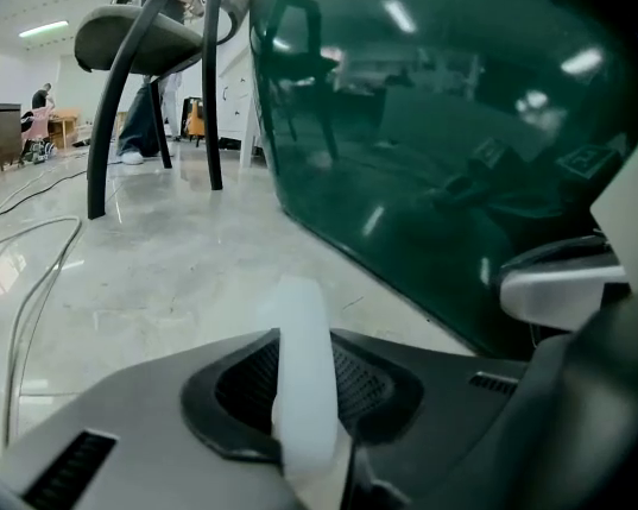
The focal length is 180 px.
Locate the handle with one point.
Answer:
[303, 357]

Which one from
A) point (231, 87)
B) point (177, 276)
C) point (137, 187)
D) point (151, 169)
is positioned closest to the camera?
point (177, 276)

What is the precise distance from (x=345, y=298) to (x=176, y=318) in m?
0.20

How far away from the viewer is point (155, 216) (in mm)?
261

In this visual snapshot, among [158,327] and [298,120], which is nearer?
[158,327]

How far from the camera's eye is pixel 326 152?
10.42 inches

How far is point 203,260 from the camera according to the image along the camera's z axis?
0.21 metres

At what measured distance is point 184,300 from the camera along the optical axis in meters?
0.16

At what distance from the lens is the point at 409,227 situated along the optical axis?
0.756 feet

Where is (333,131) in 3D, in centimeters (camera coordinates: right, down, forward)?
(2.6, -18.7, 23.9)

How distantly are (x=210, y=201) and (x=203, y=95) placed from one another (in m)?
0.27

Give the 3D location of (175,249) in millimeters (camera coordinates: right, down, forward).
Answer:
(-210, -6, 215)

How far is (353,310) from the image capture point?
0.733ft

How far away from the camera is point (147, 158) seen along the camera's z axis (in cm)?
69.3

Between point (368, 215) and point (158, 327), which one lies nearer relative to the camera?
point (158, 327)

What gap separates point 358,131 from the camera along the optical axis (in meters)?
0.22

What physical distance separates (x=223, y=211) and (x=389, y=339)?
0.39m

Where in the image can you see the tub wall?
[449, 118]

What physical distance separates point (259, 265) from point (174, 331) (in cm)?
13.8
